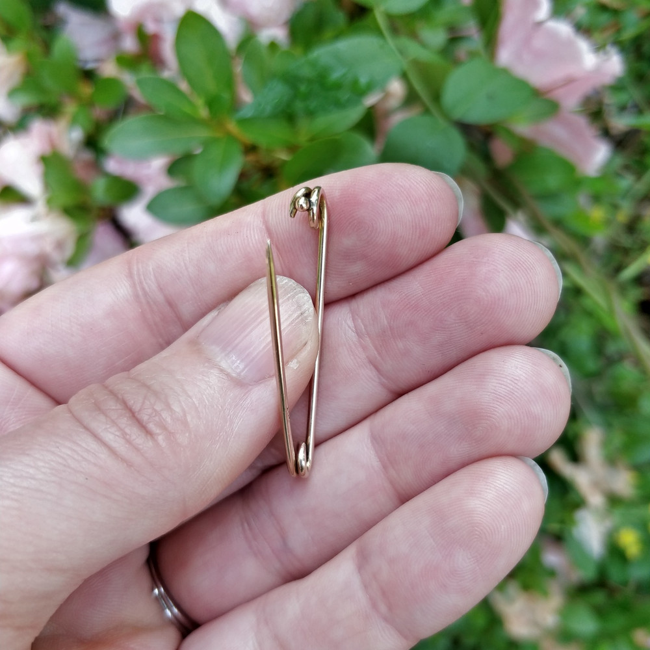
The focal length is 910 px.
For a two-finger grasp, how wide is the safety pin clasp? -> 7 millimeters
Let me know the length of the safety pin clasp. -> 42 millimeters
